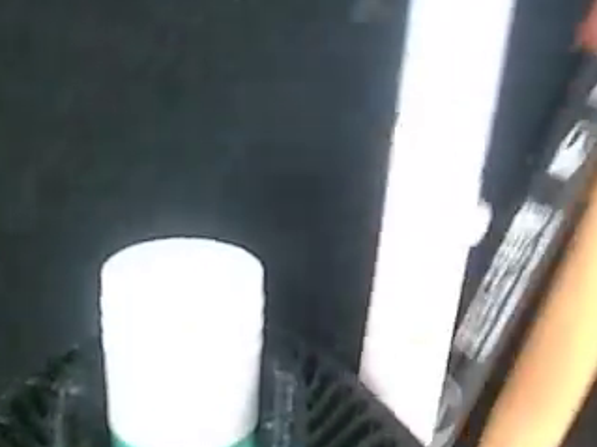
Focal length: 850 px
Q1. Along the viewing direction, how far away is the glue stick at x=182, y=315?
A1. 0.105 metres

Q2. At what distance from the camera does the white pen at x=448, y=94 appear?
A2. 0.117 metres

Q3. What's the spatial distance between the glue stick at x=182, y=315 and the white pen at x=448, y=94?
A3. 0.047 metres

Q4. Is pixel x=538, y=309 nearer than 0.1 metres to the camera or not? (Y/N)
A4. N

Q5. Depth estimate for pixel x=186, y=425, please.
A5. 0.110 metres

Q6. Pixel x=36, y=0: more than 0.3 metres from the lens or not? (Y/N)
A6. N

